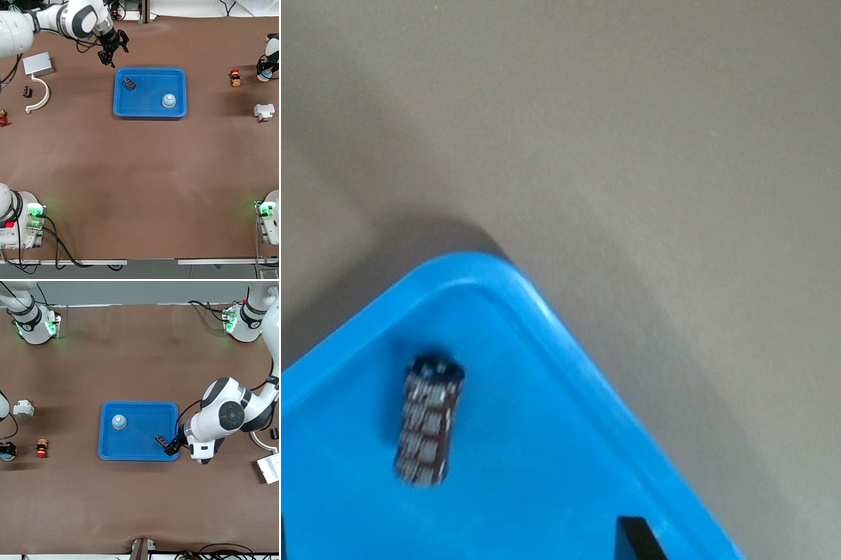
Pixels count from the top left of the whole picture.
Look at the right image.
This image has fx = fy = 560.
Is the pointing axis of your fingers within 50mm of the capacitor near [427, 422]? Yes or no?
yes
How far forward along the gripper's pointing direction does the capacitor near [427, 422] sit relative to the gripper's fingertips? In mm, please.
106mm
